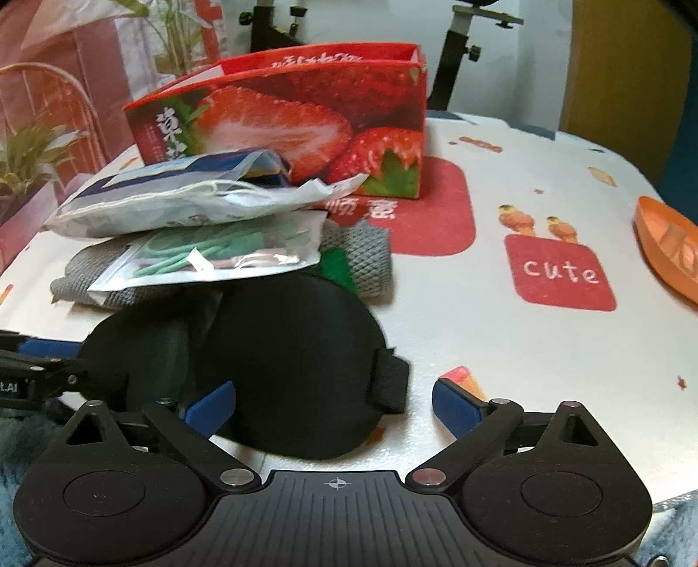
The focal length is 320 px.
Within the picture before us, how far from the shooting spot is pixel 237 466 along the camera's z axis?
0.196 ft

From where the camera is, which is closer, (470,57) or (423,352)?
(423,352)

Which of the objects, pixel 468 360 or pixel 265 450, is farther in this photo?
pixel 468 360

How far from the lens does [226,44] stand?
68.6 centimetres

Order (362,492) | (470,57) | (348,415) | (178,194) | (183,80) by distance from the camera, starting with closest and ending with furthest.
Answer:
(362,492), (348,415), (178,194), (183,80), (470,57)

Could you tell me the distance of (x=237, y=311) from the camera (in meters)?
0.16

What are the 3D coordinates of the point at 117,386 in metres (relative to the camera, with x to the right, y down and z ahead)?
(-0.132, 0.050, 0.163)

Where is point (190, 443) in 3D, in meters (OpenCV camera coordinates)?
(-0.033, 0.032, 0.067)

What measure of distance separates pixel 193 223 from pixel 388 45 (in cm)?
37.4

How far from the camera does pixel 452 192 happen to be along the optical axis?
29.1 centimetres

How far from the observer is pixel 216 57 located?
0.67m

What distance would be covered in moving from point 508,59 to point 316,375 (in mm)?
1297

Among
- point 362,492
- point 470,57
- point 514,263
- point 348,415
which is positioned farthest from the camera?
point 470,57

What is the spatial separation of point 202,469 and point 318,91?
263mm

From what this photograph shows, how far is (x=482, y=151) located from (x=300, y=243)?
31.5cm

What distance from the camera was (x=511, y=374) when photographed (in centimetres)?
16.5

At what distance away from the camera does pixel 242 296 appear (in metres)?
0.16

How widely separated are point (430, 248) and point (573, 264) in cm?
12.7

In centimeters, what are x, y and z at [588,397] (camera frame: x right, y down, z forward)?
(15.3, 5.5, 14.4)

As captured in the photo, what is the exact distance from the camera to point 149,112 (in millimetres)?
254

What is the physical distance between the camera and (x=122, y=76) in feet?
1.45

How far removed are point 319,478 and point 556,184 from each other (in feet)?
1.30
